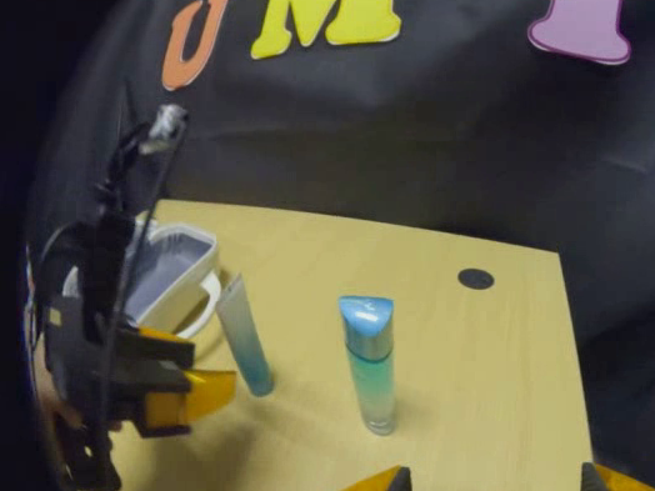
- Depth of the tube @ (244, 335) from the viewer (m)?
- 0.373 metres from the camera.
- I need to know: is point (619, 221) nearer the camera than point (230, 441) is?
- No
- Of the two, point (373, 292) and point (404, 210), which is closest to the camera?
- Point (373, 292), by the look of it.
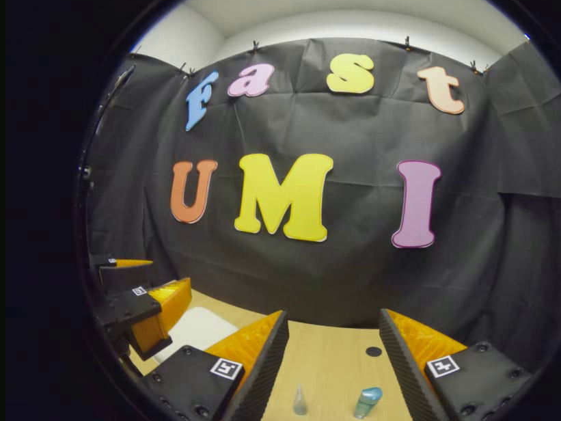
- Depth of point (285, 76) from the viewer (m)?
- 0.757 metres from the camera.
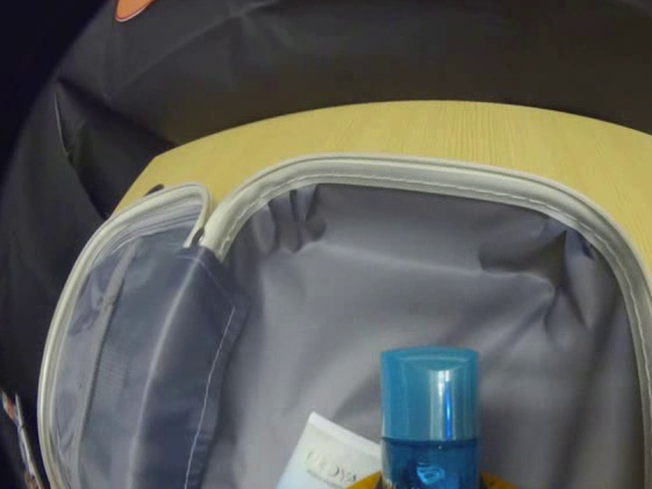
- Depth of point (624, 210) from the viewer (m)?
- 0.252 metres from the camera.
